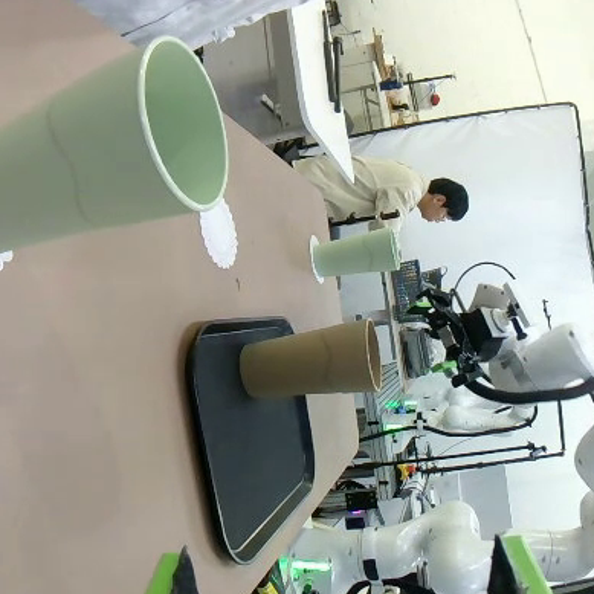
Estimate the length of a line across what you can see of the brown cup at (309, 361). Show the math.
True size ≈ 6.7 cm
Edge pixels: (306, 334), (314, 393)
Apparent size = √((314 - 306)² + (393 - 334)²) = 60 px
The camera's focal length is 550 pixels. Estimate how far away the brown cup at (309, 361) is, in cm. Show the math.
Depth = focal length × true size / apparent size = 550 × 6.7 / 60 = 61.4 cm
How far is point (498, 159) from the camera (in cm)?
340.0
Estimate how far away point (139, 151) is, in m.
0.198
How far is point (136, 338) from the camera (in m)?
0.445
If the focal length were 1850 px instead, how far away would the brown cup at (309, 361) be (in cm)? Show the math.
Depth = focal length × true size / apparent size = 1850 × 6.7 / 60 = 206.6 cm
